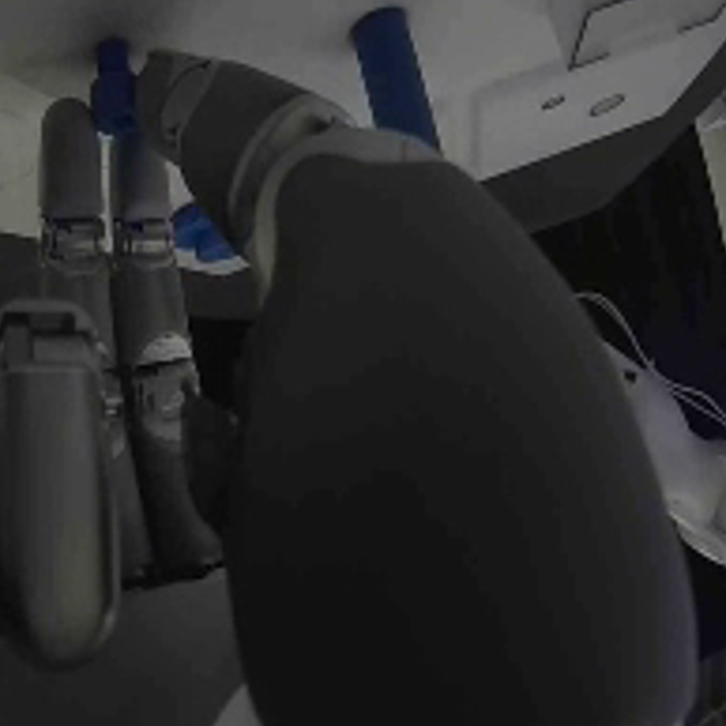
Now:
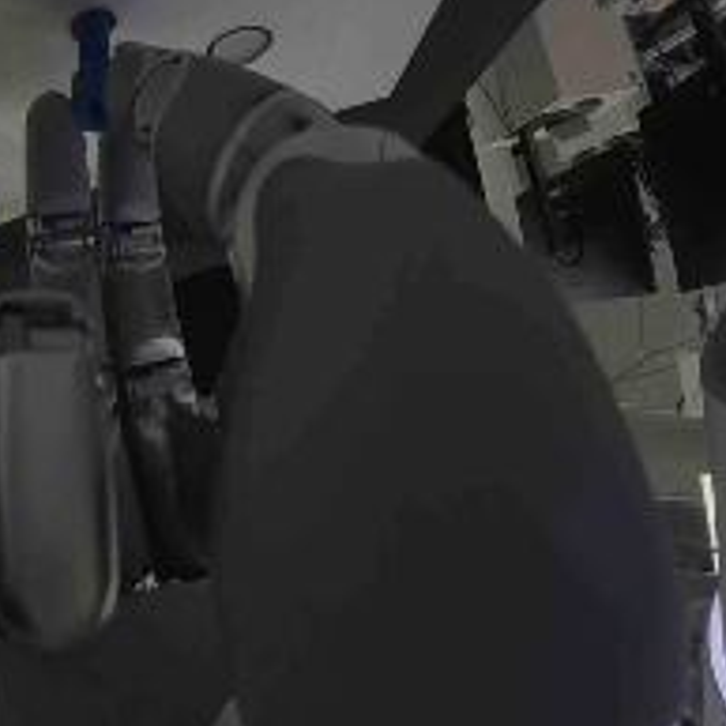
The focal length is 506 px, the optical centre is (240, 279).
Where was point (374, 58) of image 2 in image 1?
[660, 99]
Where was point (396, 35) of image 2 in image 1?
[675, 86]
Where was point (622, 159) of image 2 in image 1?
out of view
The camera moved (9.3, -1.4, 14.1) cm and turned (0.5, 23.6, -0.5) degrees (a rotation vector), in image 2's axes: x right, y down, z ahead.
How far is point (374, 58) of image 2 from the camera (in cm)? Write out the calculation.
In image 1: (660, 99)
Lens distortion: too large to triangulate
Depth by eye ≈ 20.6 cm
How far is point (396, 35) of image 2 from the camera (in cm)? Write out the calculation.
In image 1: (675, 86)
Lens distortion: too large to triangulate
Depth by eye ≈ 19.3 cm
